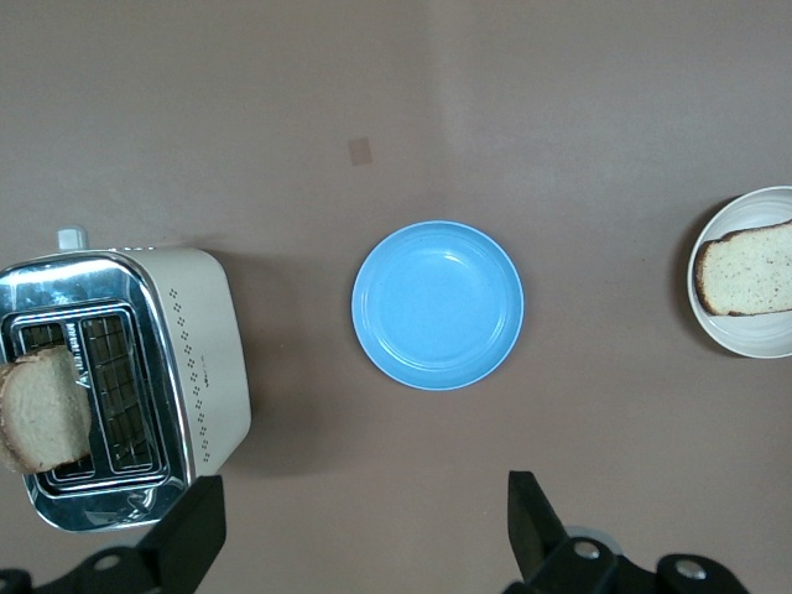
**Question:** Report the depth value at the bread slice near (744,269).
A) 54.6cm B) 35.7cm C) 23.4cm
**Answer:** A

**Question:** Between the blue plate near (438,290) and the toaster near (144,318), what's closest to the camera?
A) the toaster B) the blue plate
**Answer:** A

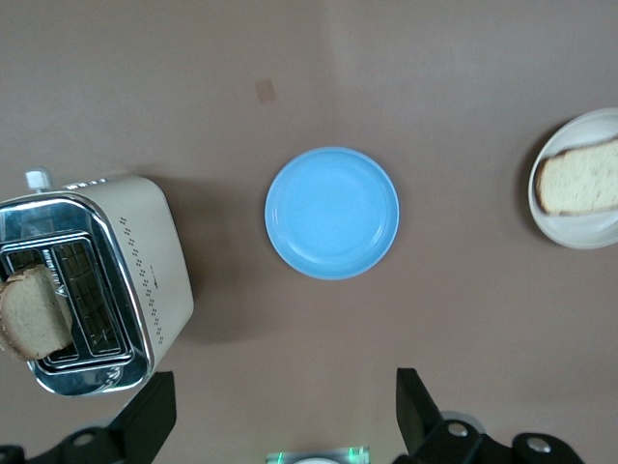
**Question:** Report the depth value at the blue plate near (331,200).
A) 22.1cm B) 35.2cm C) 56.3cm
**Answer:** C

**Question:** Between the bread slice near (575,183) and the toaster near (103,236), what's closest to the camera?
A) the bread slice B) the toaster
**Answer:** B

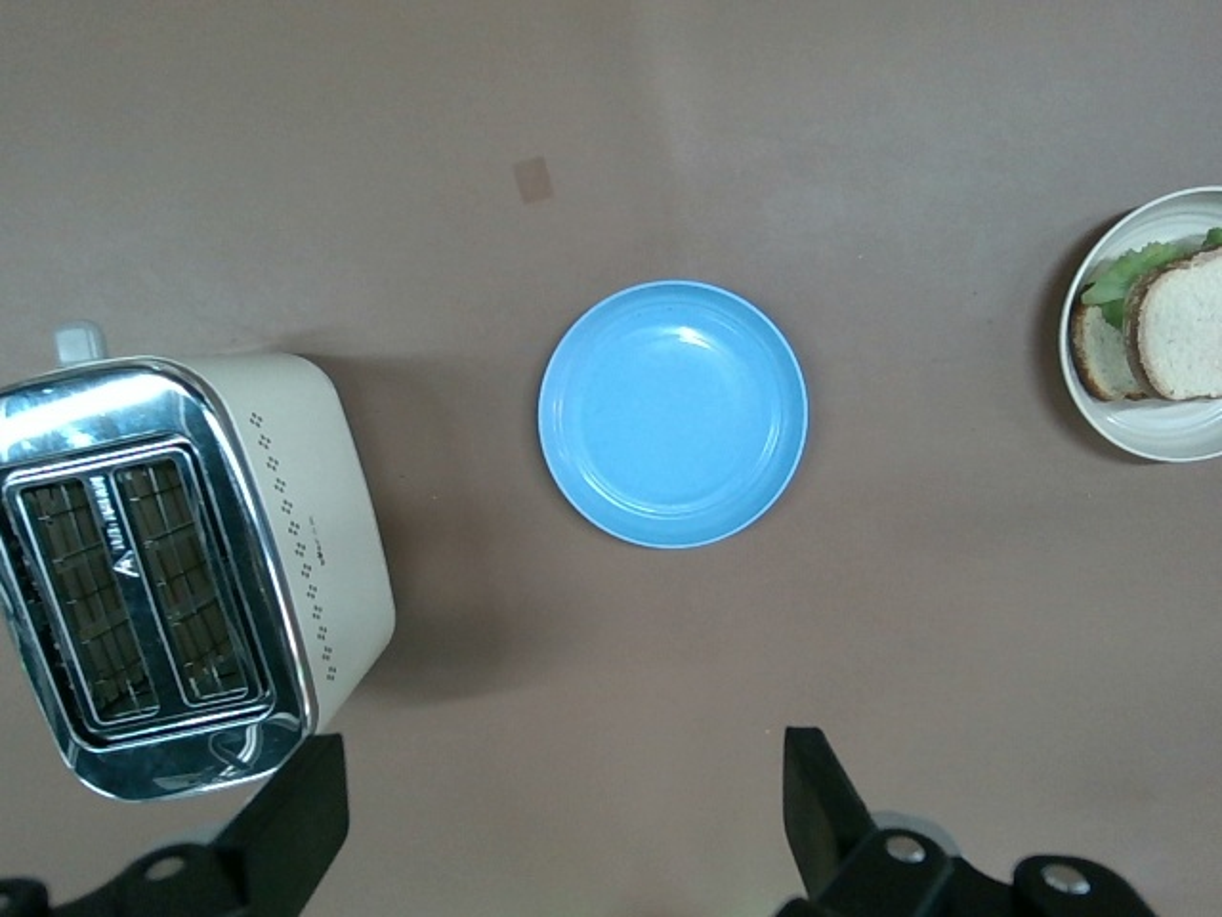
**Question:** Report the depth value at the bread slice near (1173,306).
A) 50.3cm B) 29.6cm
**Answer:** A

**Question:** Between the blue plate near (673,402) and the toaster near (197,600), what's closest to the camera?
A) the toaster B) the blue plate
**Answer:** A

